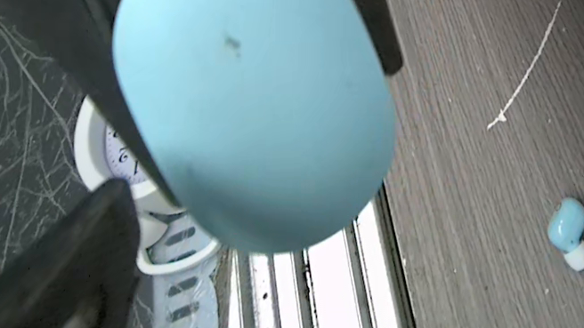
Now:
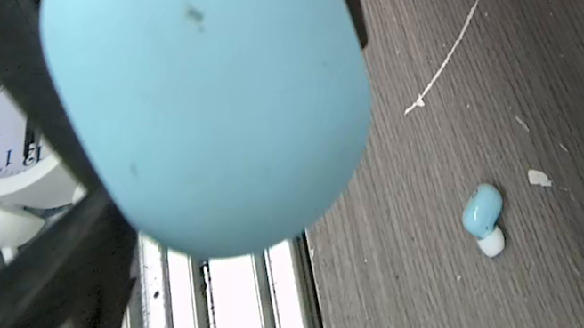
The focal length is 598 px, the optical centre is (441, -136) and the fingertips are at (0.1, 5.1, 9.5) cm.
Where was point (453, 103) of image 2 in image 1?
[534, 118]
